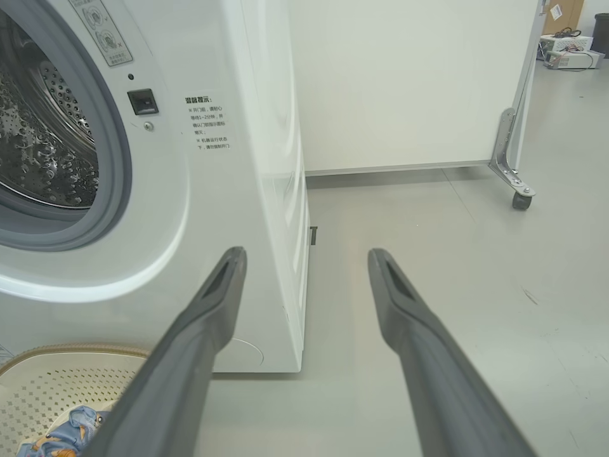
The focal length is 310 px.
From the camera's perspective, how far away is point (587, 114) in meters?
1.313

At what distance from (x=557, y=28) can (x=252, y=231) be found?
9.781ft

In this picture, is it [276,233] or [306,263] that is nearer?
[276,233]

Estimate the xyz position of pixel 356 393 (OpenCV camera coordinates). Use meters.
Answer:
(0.081, 0.255, 0.489)

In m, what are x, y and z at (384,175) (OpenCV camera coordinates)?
(0.264, -0.175, 1.048)

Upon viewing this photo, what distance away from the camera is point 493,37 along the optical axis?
0.730 m

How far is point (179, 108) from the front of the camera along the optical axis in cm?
24.4

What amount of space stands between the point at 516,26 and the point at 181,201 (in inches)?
33.63

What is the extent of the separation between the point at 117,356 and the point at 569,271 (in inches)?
32.96

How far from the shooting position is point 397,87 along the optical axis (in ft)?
2.628

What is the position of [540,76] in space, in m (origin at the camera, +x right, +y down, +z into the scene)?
(1.387, -0.893, 1.837)

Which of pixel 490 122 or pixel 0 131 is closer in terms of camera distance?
pixel 0 131

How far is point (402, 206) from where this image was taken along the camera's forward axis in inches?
34.89

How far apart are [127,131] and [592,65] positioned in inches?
109.06

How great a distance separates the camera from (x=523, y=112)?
849 mm

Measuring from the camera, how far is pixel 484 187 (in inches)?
36.48

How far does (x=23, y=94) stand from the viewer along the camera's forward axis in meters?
0.534

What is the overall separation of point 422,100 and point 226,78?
72.5 centimetres

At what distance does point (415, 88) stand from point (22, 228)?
2.761ft

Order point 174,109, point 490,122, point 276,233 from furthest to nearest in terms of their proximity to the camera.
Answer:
point 490,122
point 276,233
point 174,109

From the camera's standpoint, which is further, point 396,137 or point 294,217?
point 396,137

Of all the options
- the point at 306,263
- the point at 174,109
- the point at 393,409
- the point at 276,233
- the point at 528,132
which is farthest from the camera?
the point at 528,132

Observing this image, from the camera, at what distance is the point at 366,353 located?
54.1cm
